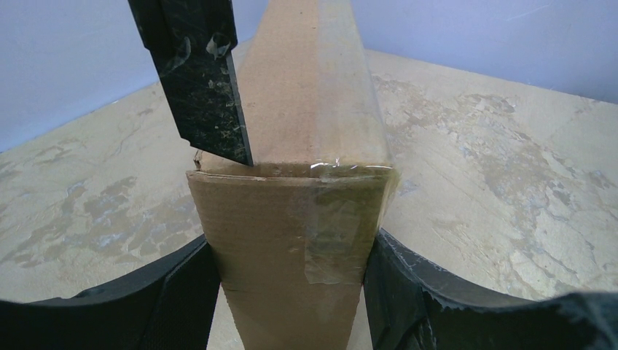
The depth of pixel (464, 250) is 286 millimetres.
In this image, the depth of pixel (157, 114) is roughly 459 millimetres.
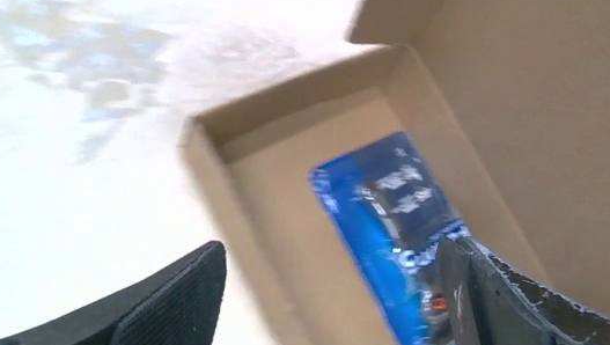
The depth of pixel (514, 88) is 291 millimetres.
In this image, the depth of pixel (204, 268) is roughly 126 millimetres.
